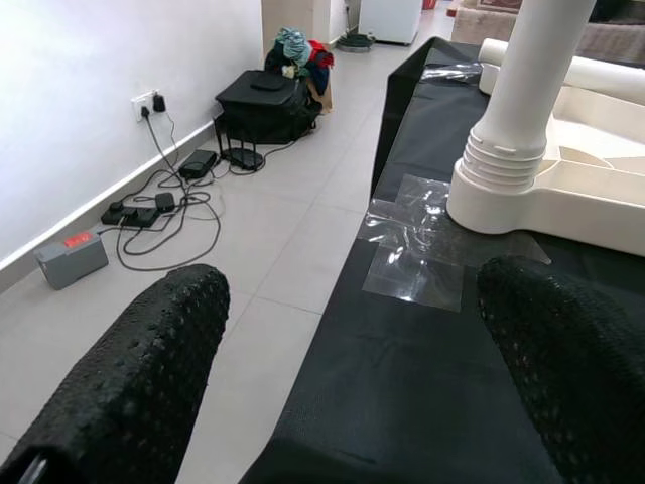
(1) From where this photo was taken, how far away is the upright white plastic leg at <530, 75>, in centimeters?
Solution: 24
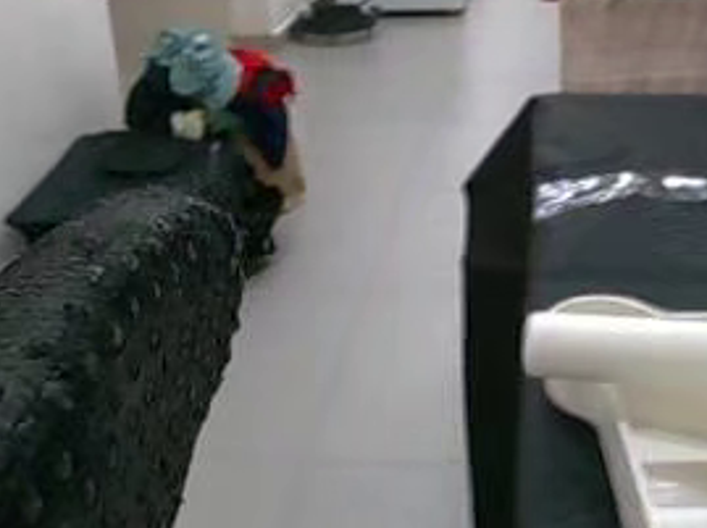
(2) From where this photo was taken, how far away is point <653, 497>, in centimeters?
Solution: 37
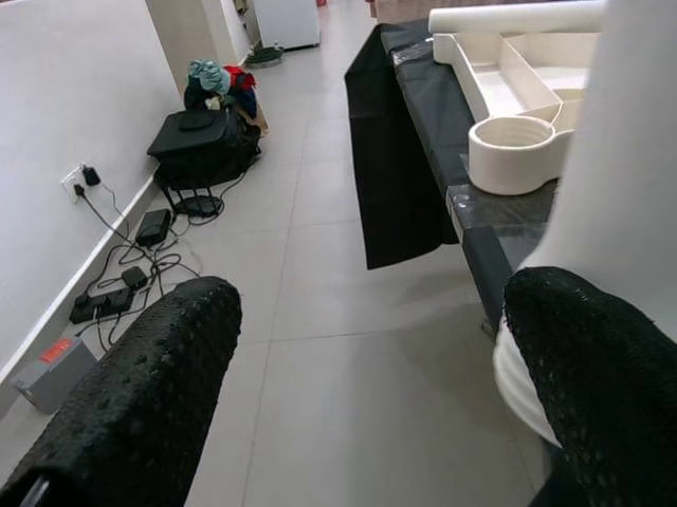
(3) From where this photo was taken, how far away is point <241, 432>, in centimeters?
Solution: 93
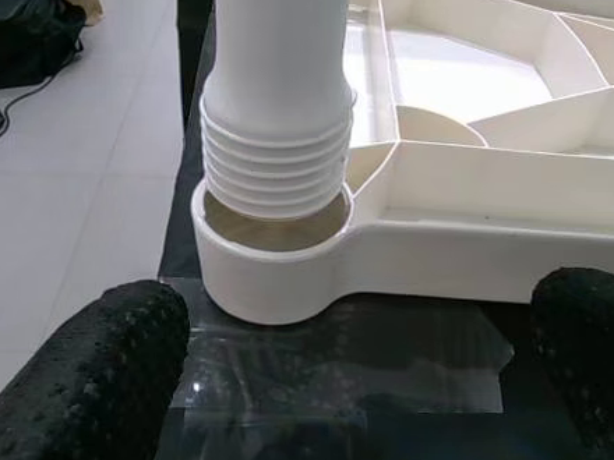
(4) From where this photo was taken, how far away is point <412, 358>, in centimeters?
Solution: 19
